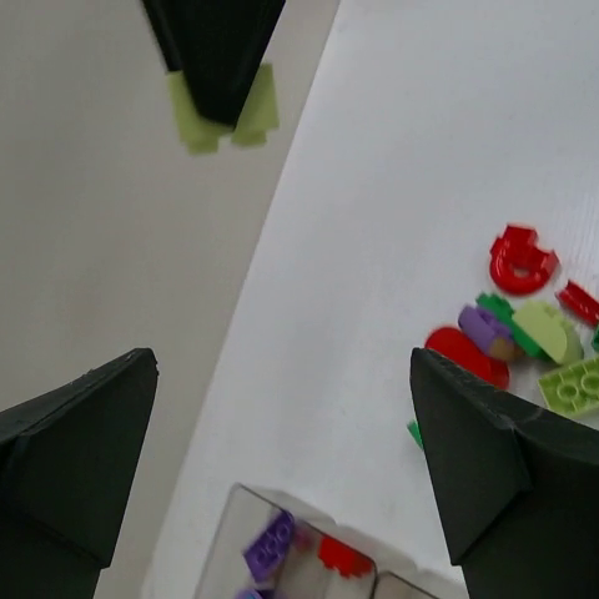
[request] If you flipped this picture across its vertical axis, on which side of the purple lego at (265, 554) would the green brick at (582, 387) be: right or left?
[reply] left
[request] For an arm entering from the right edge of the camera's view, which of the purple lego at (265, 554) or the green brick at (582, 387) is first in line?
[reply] the green brick
